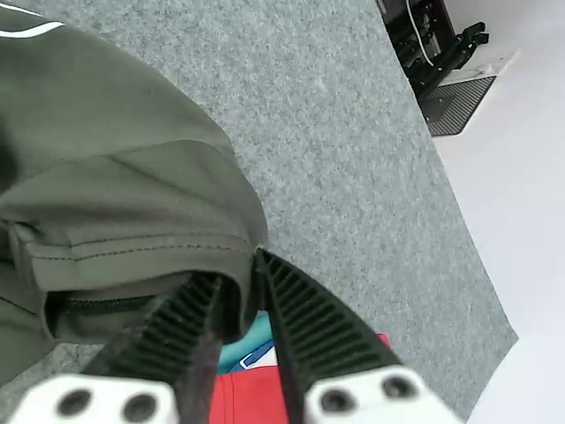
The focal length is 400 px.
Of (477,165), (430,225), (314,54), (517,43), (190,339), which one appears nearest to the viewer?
(190,339)

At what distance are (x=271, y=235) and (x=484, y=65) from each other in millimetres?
1184

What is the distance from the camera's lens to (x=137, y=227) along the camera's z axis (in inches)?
5.21

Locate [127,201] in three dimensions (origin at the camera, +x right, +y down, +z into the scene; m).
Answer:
(-0.049, -0.002, 0.132)

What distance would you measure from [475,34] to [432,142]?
1103 mm

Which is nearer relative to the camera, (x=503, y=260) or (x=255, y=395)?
(x=255, y=395)

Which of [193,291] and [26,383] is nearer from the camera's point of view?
[193,291]

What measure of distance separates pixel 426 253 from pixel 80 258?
404mm

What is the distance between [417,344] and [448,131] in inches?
31.58

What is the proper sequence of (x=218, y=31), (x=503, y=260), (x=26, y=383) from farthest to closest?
(x=503, y=260), (x=218, y=31), (x=26, y=383)

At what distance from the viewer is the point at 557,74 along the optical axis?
0.994m

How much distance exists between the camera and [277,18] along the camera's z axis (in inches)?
13.00

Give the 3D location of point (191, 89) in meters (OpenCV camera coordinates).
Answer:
(-0.062, -0.084, 0.289)

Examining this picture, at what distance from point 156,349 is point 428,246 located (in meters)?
0.420

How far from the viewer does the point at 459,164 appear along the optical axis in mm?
973

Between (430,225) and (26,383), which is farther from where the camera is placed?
(430,225)

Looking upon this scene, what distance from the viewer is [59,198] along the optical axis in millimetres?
132

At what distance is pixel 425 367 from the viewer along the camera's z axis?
0.463 meters

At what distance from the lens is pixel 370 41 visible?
0.393m

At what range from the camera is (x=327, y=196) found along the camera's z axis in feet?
1.207

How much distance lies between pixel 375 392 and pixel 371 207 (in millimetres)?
337

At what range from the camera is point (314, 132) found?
357 mm

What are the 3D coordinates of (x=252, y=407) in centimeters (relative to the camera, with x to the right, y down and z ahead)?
(-1.6, 13.2, 26.5)
